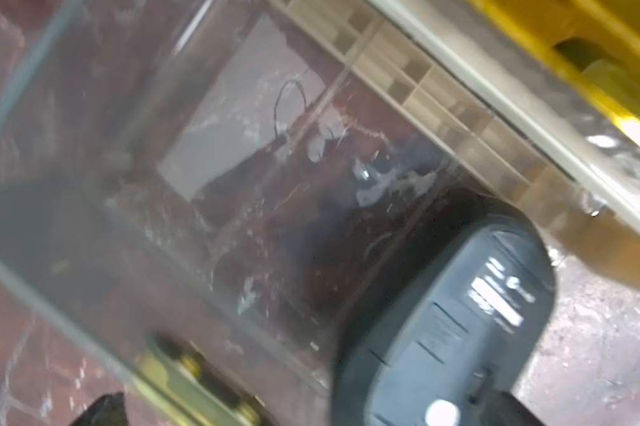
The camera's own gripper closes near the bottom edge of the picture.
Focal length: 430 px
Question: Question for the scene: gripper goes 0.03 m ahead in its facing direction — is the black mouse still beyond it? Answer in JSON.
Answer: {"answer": true}

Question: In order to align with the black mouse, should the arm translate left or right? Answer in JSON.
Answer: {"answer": "right"}

